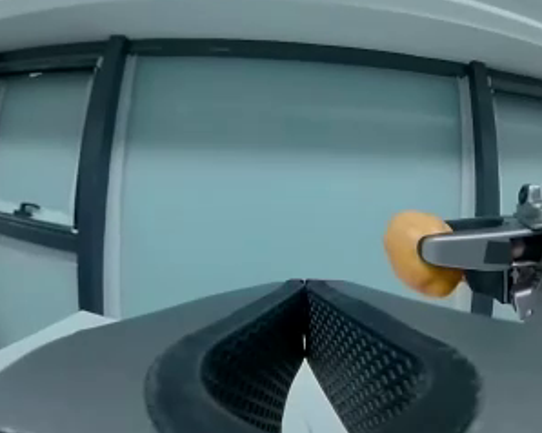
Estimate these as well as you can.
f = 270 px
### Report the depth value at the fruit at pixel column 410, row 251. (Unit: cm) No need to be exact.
Roughly 24 centimetres

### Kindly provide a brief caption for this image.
Robotic gripper holding an orange-yellow object

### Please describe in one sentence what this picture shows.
Seen from above a pair of dark gripper fingers, another mechanical gripper at the right holds a rounded orange-yellow object in front of large, pale, dark-framed window panels.

